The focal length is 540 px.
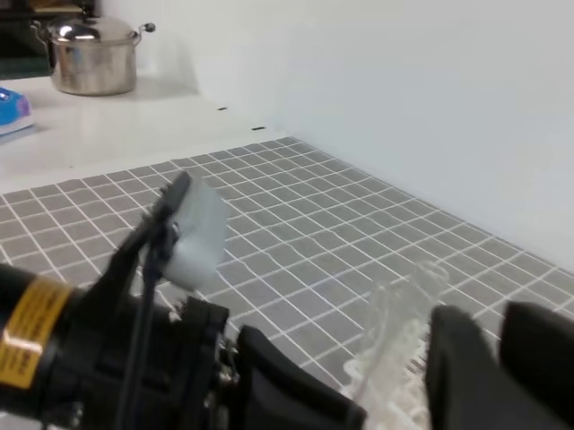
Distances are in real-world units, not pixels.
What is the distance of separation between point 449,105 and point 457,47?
0.269 ft

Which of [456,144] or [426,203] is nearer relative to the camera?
[456,144]

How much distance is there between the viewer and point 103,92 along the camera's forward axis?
4.258 feet

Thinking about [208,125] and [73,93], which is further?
[73,93]

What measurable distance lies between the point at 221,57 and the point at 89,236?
0.682 m

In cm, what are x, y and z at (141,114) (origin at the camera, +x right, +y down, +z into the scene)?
(-29.6, -25.2, 119.1)

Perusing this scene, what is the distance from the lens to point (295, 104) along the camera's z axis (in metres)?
1.090

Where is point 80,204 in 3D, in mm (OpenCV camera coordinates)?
(-286, -37, 795)

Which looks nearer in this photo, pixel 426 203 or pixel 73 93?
pixel 426 203

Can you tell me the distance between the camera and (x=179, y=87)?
1.402 meters

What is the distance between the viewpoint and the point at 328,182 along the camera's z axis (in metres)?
0.935

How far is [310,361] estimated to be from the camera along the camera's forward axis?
0.543 metres

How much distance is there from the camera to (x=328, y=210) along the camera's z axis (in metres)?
0.841

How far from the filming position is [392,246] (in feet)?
2.483

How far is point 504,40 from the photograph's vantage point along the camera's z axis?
0.721m

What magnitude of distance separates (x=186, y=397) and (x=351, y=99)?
808 millimetres

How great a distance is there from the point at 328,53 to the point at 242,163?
0.251 m

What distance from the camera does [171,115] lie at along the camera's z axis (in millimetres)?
1201

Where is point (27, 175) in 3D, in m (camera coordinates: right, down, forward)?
(-0.395, -0.087, 0.869)

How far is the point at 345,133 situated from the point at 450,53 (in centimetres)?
25.5

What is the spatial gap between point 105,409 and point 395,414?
246mm

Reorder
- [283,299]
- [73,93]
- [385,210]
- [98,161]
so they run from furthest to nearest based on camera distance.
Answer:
[73,93] > [98,161] > [385,210] > [283,299]

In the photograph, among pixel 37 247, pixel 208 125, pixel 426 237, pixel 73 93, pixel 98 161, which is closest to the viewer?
pixel 37 247
